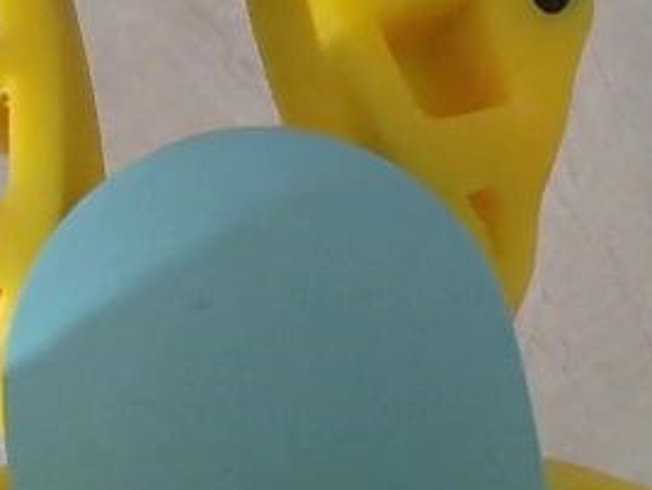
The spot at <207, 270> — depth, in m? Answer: 0.072 meters
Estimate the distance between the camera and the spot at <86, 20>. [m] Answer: 0.367 meters
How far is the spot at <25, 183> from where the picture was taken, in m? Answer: 0.078 meters
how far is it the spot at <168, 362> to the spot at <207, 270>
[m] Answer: 0.007 meters
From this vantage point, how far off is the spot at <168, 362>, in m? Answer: 0.072 meters
